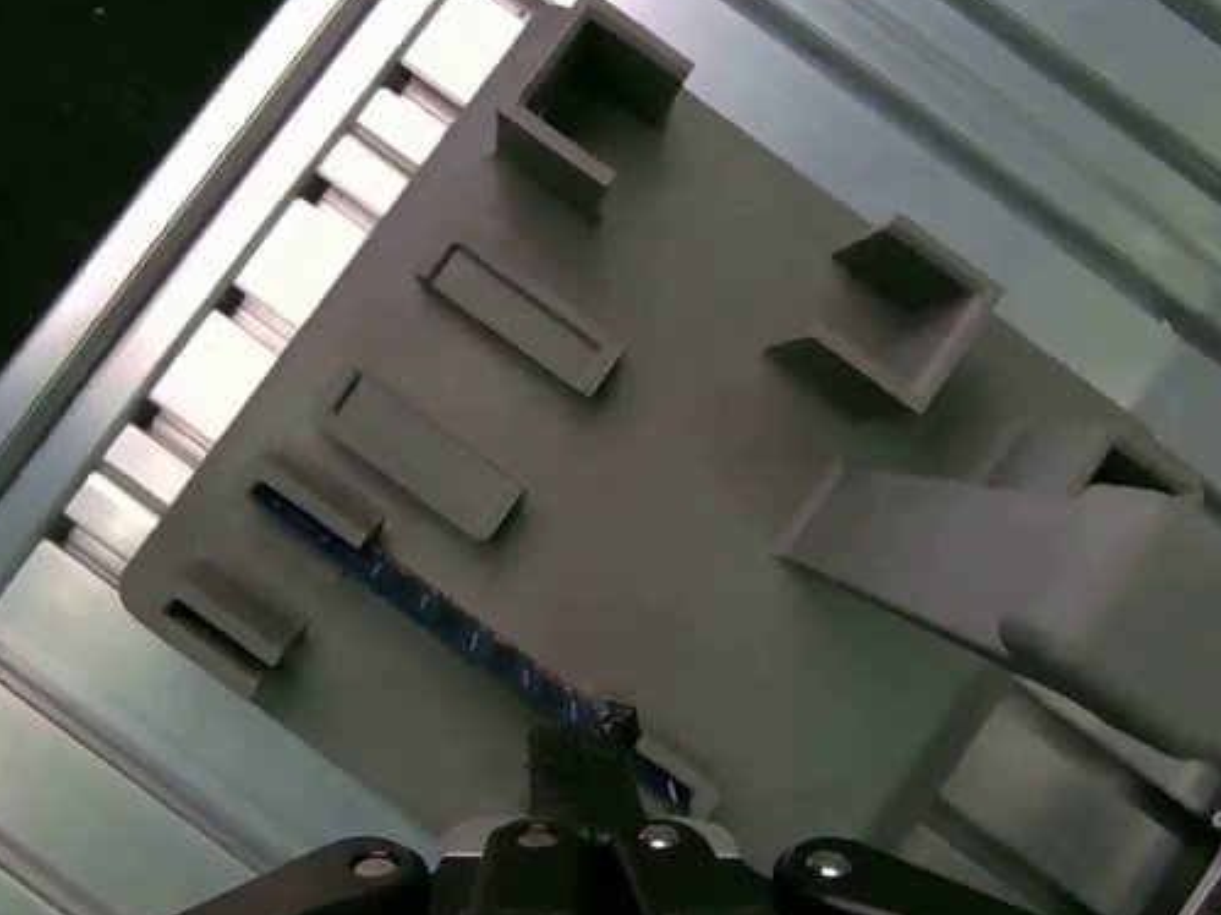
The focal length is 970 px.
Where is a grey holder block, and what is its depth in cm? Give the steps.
Pixel: (901, 307)
Opposite edges: (836, 399), (938, 246)
Apparent span = √((938 - 836)² + (399 - 246)²) = 184 px
Actual span ≈ 4.7 cm
Depth = focal length × actual span / apparent span = 970 × 4.7 / 184 = 24.8 cm
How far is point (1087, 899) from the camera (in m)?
0.272
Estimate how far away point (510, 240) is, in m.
0.269
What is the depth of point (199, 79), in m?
1.083
